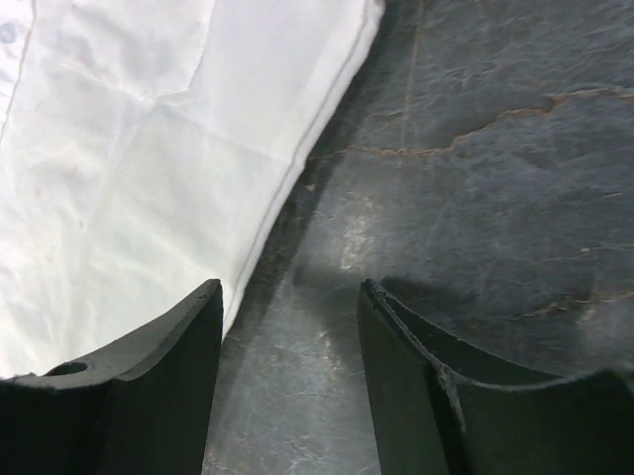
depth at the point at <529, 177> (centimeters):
13
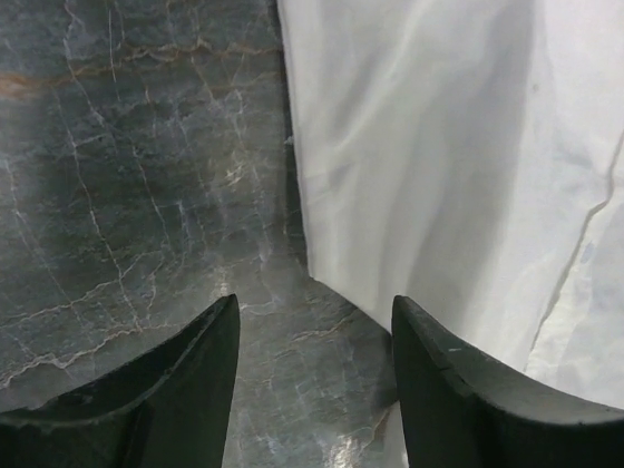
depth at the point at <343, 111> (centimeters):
18
